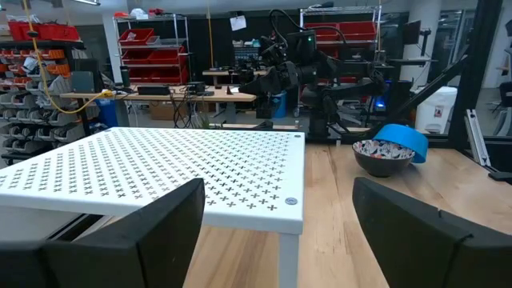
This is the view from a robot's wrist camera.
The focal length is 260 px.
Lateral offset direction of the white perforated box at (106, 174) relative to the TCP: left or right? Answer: Left.
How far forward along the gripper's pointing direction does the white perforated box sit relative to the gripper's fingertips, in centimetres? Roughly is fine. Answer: Approx. 13 centimeters.
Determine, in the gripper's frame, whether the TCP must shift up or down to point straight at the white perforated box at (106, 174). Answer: Down.
